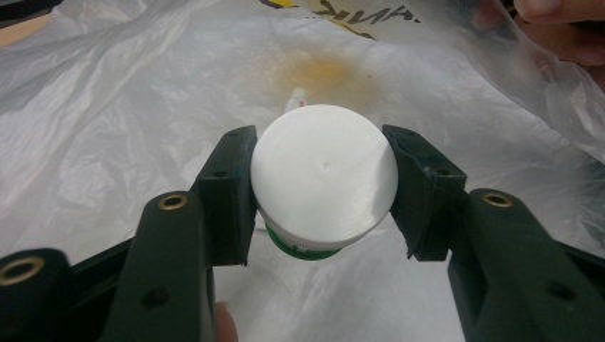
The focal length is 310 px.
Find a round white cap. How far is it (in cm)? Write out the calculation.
Position in the image: (324, 167)
Edge pixels: (291, 111), (355, 240)
Size in pixels = √((355 − 291)² + (240 − 111)²) = 144 px
Actual size ≈ 4.6 cm
Depth = focal length × actual size / size in pixels = 310 × 4.6 / 144 = 9.9 cm
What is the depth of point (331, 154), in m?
0.096
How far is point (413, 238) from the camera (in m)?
0.084
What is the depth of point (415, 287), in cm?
18.5
